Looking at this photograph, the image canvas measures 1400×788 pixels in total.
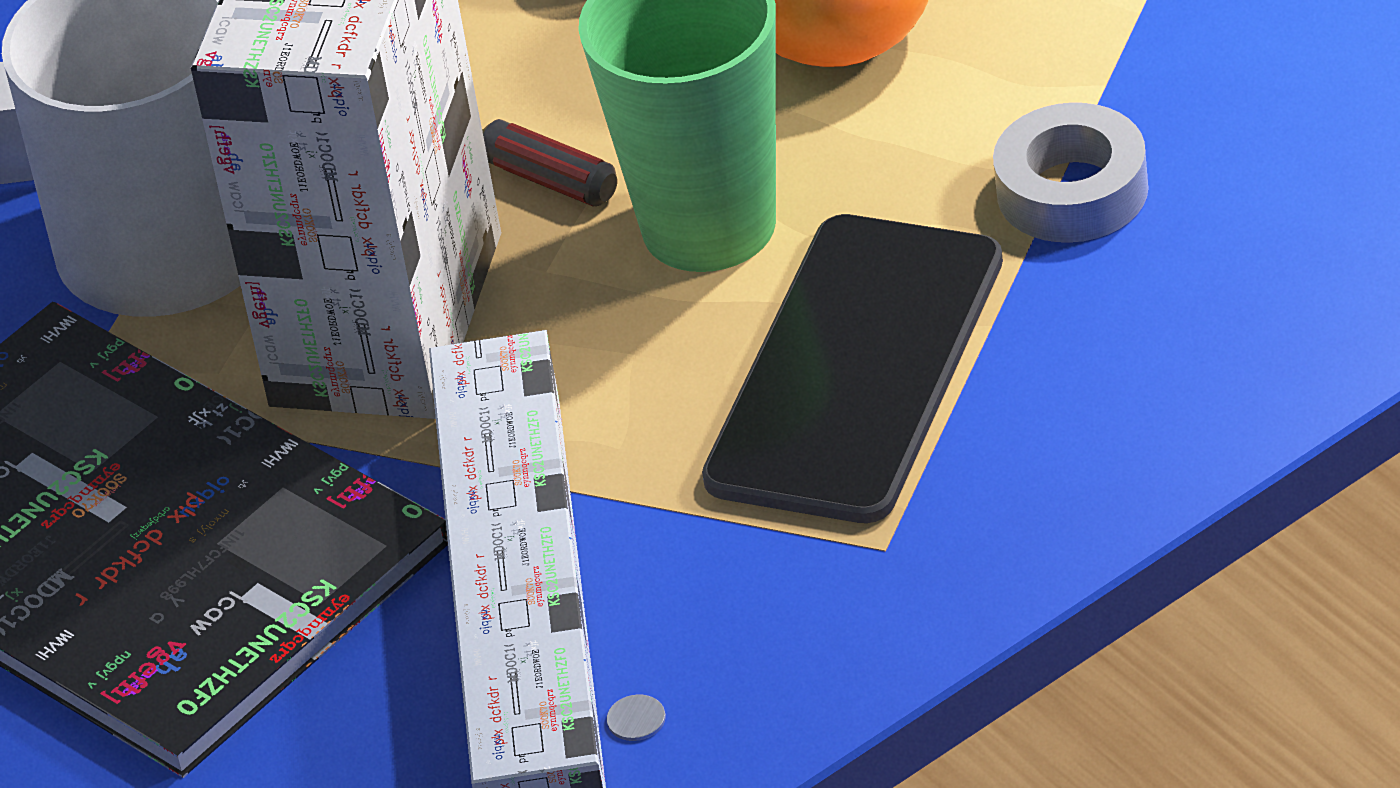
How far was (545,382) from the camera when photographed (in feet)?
6.939

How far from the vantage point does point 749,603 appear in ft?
6.810

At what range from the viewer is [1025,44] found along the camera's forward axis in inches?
89.45

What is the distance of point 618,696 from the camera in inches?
80.74

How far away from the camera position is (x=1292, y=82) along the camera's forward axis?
2.240m

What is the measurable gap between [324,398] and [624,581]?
148mm

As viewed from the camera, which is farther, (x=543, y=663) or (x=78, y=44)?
(x=78, y=44)

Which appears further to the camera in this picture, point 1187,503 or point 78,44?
point 78,44

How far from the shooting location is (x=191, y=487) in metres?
2.133

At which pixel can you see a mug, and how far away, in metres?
(121, 150), 2.160 metres

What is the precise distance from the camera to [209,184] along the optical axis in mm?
2186

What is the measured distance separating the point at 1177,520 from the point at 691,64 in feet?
0.877

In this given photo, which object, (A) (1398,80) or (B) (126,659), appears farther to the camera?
(A) (1398,80)

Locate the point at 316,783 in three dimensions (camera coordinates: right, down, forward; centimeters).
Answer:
(-13.2, 13.4, 203.8)

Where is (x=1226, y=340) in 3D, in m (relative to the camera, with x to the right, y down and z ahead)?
(0.191, -0.019, 2.143)

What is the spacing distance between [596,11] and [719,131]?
6.5 centimetres

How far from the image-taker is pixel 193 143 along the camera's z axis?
2169 millimetres

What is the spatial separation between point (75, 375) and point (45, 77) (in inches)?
4.64
